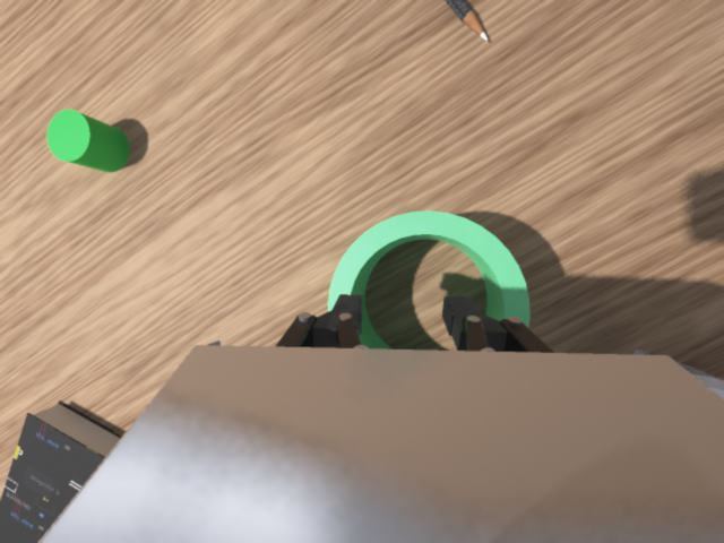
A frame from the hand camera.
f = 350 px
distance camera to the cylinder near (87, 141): 8.8 inches
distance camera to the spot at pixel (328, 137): 9.0 inches
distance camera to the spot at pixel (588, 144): 7.9 inches
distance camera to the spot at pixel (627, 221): 7.8 inches
